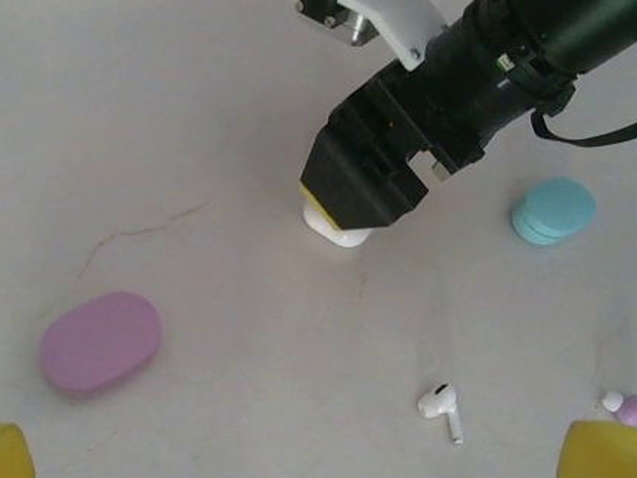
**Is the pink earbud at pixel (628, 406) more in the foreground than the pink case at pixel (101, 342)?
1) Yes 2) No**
2

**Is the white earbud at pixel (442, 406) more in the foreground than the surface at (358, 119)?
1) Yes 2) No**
2

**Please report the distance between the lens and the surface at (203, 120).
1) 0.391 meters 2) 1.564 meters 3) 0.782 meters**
1

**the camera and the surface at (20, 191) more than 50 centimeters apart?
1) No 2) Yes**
1

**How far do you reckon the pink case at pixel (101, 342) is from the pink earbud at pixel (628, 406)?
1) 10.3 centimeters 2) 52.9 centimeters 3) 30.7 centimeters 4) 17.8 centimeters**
3

